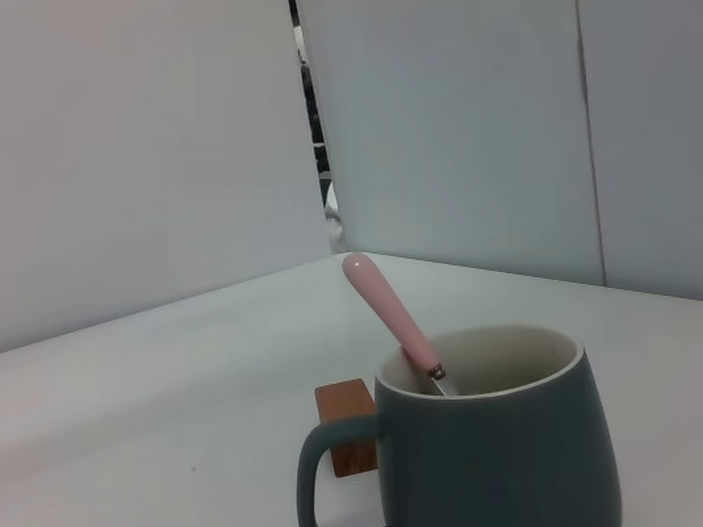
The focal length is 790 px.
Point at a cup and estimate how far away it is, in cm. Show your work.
Pixel: (499, 473)
Edge pixels: (300, 463), (615, 463)
Size in pixels = 615 - 300 = 315 px
Real size: about 11.9 cm
Distance from the camera = focal length * real size / size in pixels = 790 * 11.9 / 315 = 29.8 cm
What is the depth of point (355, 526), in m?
0.37
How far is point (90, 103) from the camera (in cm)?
83.2
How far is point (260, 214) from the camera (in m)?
0.95
